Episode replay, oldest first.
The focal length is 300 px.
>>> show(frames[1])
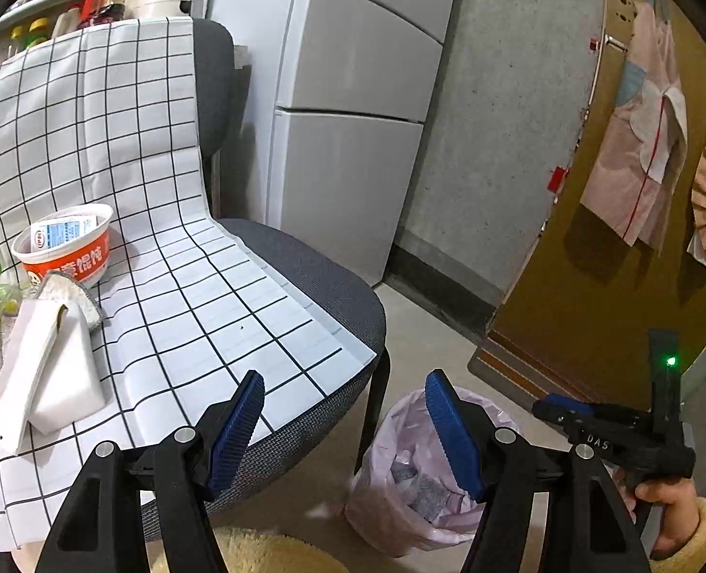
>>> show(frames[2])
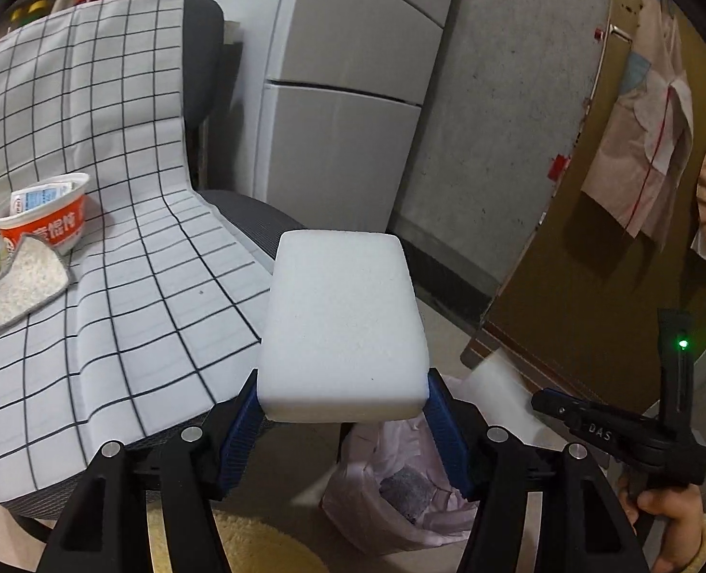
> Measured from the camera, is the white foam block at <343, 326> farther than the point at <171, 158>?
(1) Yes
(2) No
(2)
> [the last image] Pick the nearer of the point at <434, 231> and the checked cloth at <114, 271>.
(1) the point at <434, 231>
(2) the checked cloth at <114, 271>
(2)
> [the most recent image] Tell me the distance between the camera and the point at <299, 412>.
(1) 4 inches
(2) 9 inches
(1)
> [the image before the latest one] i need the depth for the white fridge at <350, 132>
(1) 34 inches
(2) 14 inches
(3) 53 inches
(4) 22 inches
(4)
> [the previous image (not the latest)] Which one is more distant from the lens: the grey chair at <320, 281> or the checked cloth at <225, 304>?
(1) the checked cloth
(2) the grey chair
(2)
